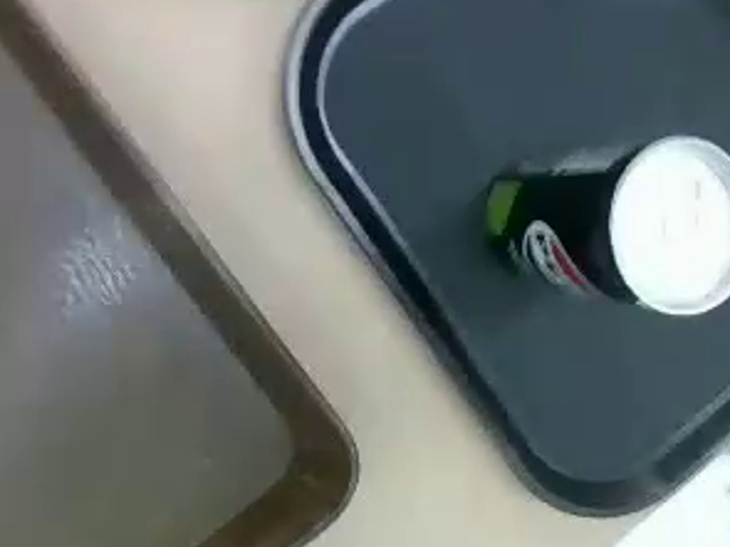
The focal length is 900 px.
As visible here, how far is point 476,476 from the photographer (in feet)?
1.247

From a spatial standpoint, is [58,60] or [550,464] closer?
[58,60]

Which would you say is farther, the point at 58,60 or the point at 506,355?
the point at 506,355

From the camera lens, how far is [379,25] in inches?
13.69

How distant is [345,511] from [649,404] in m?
0.146

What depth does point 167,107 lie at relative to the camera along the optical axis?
0.337 m

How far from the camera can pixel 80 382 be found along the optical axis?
1.105 feet

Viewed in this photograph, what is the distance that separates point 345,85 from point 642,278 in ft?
0.489

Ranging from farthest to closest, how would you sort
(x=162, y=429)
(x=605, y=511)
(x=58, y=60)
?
1. (x=605, y=511)
2. (x=162, y=429)
3. (x=58, y=60)

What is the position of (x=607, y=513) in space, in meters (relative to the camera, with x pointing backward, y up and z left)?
(-0.381, -0.106, -0.109)

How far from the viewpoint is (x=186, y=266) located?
13.41 inches

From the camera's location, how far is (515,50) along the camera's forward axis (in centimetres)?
36.1

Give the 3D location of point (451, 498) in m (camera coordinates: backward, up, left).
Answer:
(-0.379, -0.097, -0.038)

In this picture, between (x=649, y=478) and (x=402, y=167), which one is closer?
(x=402, y=167)

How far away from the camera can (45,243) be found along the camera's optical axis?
1.081ft

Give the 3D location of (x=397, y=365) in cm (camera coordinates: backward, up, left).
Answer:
(-36.6, -3.7, -1.3)

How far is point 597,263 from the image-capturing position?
0.266 m

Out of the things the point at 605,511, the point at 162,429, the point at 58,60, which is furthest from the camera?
the point at 605,511

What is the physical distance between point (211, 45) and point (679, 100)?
203mm

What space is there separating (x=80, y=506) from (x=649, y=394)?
253mm

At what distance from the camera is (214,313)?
1.131ft

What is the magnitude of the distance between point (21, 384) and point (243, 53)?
0.511ft

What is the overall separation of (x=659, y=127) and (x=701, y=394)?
0.125 meters
